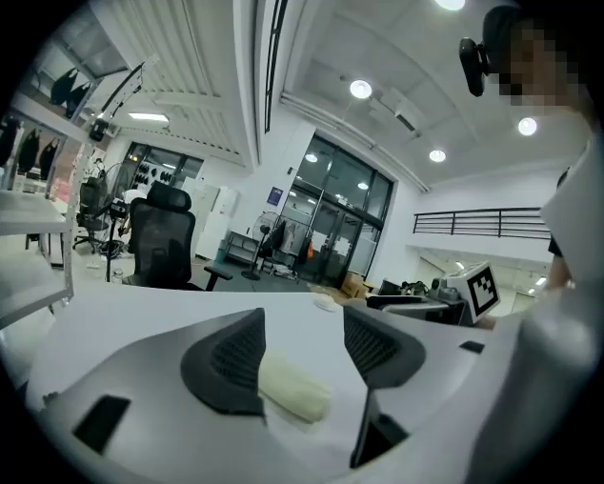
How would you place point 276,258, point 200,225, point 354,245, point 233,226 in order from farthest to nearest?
point 354,245, point 276,258, point 233,226, point 200,225

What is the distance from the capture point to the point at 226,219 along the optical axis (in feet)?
9.207

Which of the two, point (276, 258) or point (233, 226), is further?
point (276, 258)

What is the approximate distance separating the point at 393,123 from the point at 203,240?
5.613 metres

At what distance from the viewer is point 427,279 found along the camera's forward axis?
5.010 m

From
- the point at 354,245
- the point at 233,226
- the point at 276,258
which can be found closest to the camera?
the point at 233,226

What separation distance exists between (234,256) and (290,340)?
3133 mm

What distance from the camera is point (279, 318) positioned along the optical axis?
1.666ft

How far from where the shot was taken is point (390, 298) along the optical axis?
19.8 cm

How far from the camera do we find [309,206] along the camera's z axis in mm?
3855

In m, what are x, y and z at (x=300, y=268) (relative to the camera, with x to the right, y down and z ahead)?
(-0.040, 0.724, 3.905)

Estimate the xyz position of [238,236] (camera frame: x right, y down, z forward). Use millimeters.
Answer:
(-1467, -120, 3160)

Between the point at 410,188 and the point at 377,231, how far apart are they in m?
2.151

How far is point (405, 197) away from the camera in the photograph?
4.328 m

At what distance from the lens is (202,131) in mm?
2195

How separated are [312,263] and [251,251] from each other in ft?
5.566

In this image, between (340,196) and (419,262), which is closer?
(340,196)

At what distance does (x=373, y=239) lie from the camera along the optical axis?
4591mm

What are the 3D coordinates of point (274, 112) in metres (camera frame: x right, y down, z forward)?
(-0.761, -3.616, 3.153)

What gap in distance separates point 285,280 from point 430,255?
5.896 m

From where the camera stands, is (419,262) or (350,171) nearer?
(350,171)

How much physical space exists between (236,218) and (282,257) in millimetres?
1518

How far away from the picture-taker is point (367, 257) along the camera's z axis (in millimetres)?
4548
